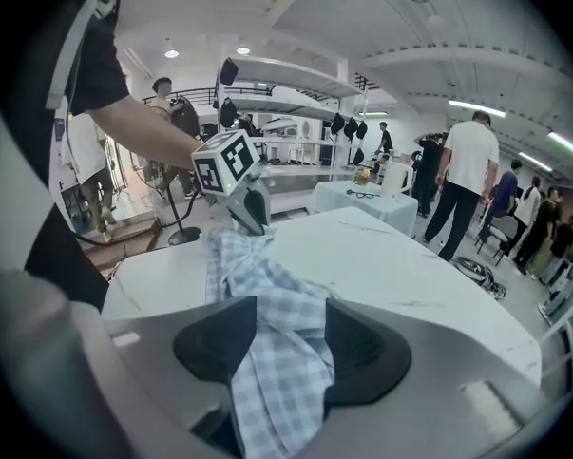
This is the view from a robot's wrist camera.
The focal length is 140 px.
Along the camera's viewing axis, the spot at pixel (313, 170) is 1.875 m out.
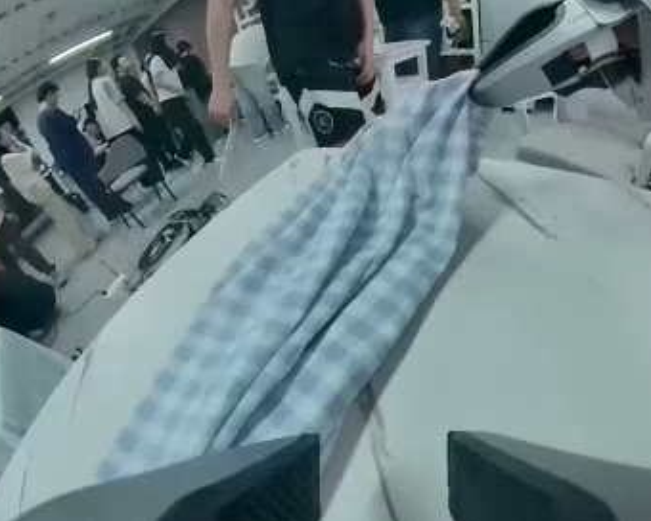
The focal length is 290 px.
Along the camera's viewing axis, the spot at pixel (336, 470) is 0.116 m out.
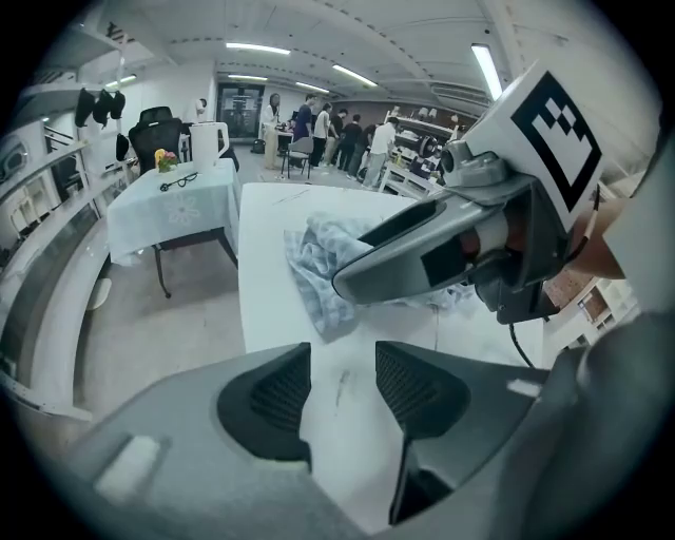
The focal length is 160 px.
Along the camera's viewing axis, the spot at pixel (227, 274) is 0.983 m out.
